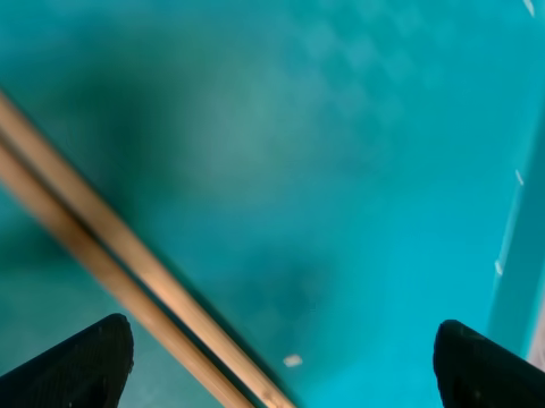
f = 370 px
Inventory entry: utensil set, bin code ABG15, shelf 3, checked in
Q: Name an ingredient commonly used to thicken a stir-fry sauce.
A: Cornstarch
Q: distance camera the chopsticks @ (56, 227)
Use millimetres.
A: 118 millimetres.
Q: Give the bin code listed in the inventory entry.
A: The bin code is ABG15.
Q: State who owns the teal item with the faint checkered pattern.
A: I can't tell who owns it from the photo.
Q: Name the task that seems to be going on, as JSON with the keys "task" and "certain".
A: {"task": "picking up or placing a pair of wooden sticks", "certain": false}
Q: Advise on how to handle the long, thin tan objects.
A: Grip gently across both, near the middle.
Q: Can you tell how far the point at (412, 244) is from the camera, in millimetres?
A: 160 millimetres.
